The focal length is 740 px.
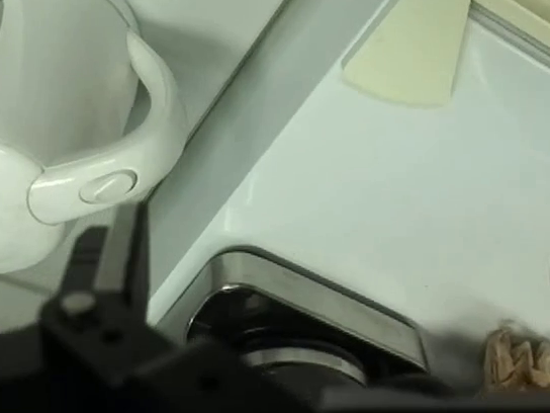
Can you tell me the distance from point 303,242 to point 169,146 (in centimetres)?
16.4

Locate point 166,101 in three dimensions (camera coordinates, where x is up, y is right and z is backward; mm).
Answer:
(72, -75, -504)

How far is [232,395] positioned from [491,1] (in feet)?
1.501

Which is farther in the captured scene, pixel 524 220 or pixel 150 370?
pixel 524 220

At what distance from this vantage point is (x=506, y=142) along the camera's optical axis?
0.557m

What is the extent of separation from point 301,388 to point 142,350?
1.499 feet

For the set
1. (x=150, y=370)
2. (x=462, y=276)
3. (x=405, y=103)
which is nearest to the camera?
(x=150, y=370)

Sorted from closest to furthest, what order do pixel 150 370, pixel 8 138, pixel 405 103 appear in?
pixel 150 370
pixel 8 138
pixel 405 103

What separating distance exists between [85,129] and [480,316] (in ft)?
1.232

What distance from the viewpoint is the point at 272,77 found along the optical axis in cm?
62.1

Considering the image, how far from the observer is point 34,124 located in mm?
464

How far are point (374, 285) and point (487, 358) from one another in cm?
12.9

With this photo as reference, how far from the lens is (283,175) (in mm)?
567

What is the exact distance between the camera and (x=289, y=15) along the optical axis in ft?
2.136

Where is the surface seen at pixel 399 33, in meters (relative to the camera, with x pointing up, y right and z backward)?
(0.116, 0.083, -0.498)

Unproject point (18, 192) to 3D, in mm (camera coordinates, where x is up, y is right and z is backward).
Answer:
(8, -163, -459)

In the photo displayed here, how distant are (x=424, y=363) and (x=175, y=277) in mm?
216

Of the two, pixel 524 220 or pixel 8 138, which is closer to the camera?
pixel 8 138

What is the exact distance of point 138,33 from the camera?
2.080 feet

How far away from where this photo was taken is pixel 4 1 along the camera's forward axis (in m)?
0.553

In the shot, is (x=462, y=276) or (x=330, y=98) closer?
(x=330, y=98)

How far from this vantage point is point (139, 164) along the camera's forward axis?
46.6 cm

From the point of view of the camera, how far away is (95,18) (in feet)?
1.900
